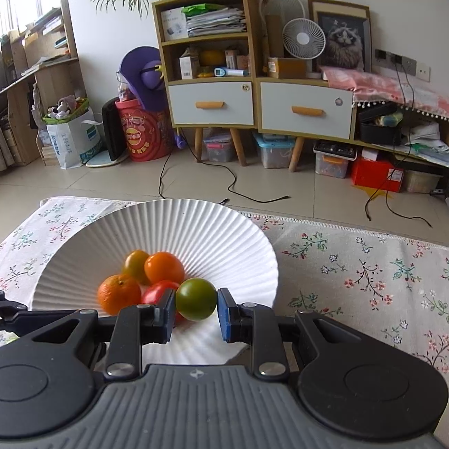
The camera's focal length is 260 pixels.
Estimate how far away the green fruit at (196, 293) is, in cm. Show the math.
Physical span ≈ 2.4 cm
Edge pixels: (196, 278), (196, 321)
Span in the image = 321 - 278 = 43 px
Depth = focal length × physical span / span in the image = 260 × 2.4 / 43 = 14.5 cm
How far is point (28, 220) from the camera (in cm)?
38.2
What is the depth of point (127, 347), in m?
0.067
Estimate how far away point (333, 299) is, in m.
0.199
